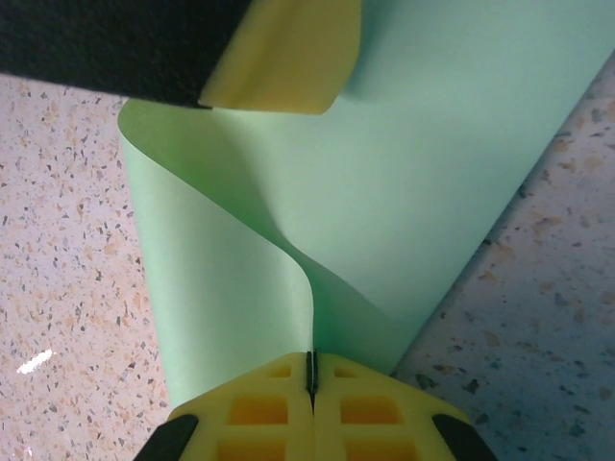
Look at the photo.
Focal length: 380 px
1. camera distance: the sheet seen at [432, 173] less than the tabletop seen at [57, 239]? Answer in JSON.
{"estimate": true}
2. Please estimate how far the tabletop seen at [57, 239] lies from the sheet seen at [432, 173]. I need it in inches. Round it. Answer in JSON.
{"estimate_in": 5}
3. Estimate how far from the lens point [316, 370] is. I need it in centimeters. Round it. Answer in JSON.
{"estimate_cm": 8}
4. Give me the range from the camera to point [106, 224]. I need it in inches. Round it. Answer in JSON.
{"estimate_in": 5}
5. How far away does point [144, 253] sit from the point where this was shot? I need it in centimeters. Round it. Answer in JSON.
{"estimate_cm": 12}
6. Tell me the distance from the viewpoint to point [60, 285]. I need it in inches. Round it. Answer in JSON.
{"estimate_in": 5}
